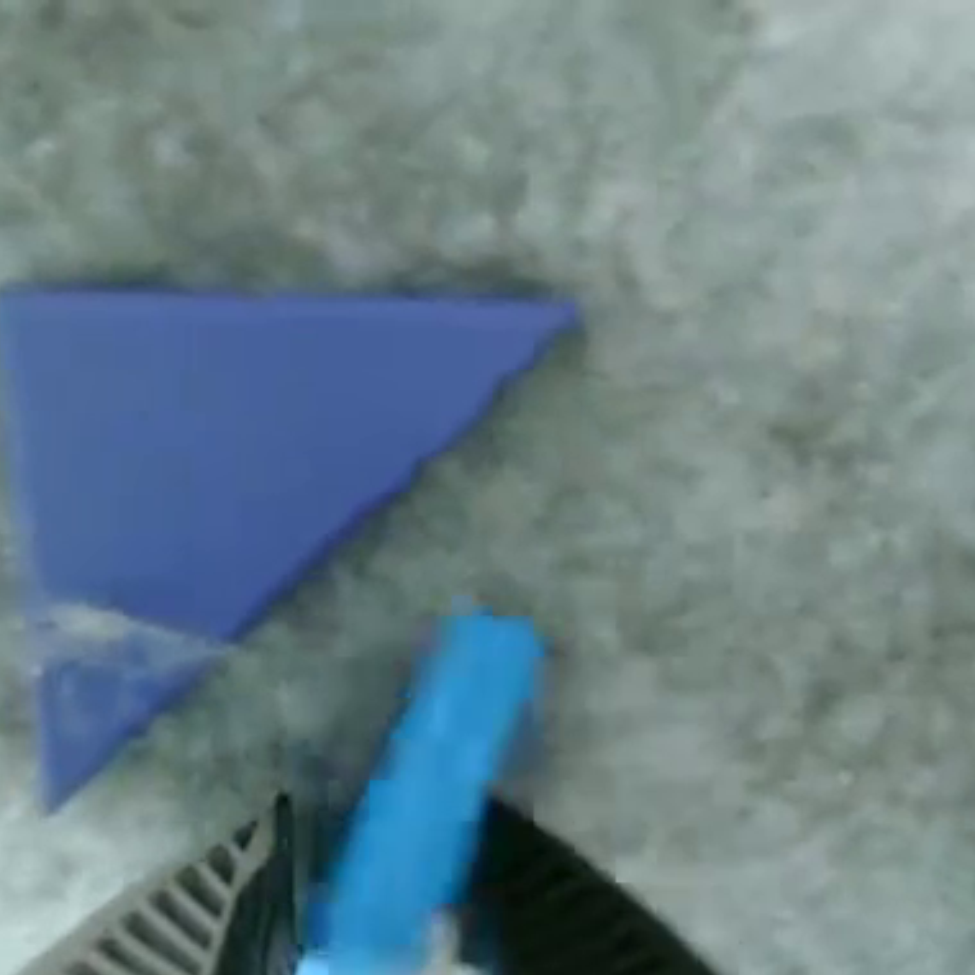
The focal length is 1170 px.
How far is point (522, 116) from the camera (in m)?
0.093
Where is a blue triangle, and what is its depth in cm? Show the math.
Pixel: (201, 437)
Edges: (62, 288), (315, 561)
Apparent span = sqrt((315 - 62)^2 + (561 - 288)^2) = 372 px
Actual span: about 2.9 cm
Depth = focal length * actual span / apparent span = 1170 * 2.9 / 372 = 9.1 cm
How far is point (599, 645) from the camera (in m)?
0.112
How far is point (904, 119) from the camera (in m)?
0.094
